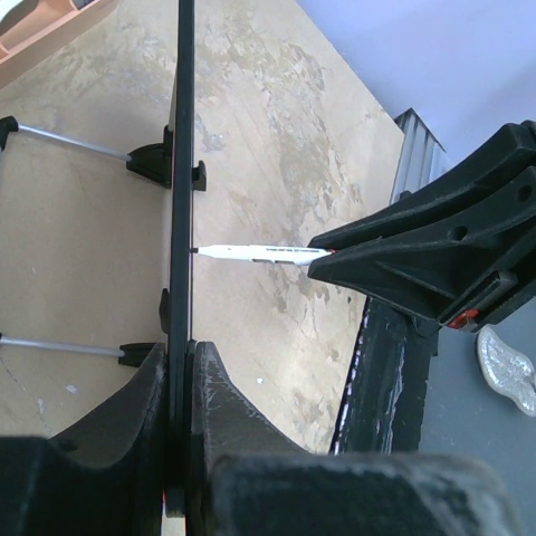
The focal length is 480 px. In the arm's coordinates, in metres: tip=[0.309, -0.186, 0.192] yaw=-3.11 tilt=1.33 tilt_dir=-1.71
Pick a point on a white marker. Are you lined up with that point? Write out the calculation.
White marker: pixel (260, 254)
Going straight down, the gripper lands at: (23, 423)
Gap right in the picture ≈ 0.085 m
Gap up in the picture ≈ 0.086 m
Picture right, in the arm's axes = (cos(yaw), sin(yaw)) = (cos(-3.11), sin(-3.11)) = (-1.000, -0.032)
Picture up, in the arm's axes = (-sin(yaw), cos(yaw)) = (0.032, -1.000)
Move = gap right * picture right + gap up * picture up = 0.085 * (-1.000, -0.032) + 0.086 * (0.032, -1.000) = (-0.082, -0.089) m
Target = tip + move = (0.309, -0.186) + (-0.082, -0.089) = (0.227, -0.275) m
Distance to move = sqrt((-0.082)^2 + (-0.089)^2) = 0.121 m
Lined up (within 0.02 m)? 0.121 >= 0.02, so no
